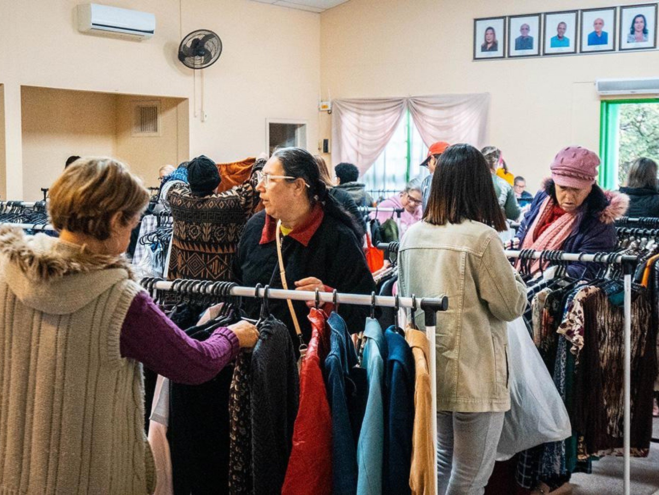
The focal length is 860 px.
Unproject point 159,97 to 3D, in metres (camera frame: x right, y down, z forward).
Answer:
(-2.04, -1.80, 10.32)

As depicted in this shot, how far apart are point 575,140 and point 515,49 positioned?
51.9 inches

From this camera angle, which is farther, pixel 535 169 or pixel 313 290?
pixel 535 169

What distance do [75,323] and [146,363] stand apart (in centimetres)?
18

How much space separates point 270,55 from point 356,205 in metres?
6.62

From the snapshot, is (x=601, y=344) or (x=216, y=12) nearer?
(x=601, y=344)

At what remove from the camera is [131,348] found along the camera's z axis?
5.95 ft

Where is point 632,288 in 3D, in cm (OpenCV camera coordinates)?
(124, 17, 350)

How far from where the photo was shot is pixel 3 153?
28.3ft

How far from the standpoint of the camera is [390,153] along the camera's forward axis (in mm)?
11296

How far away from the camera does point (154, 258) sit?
446cm

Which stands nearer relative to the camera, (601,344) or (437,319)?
(437,319)

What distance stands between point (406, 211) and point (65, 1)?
4.83 m

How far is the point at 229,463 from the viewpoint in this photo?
219 centimetres

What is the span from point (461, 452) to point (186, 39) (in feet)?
26.6

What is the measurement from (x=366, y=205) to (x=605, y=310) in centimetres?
307

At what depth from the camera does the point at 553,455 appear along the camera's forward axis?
3.15m

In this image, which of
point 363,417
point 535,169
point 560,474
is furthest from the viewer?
point 535,169

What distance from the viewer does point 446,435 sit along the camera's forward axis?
110 inches

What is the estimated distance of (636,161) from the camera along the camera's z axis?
529 cm

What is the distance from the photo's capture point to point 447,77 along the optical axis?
10.7 metres

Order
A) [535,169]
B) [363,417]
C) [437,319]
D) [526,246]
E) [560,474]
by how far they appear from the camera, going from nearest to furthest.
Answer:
[363,417], [437,319], [560,474], [526,246], [535,169]

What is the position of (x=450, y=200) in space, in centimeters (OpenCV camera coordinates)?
(38, -15, 267)
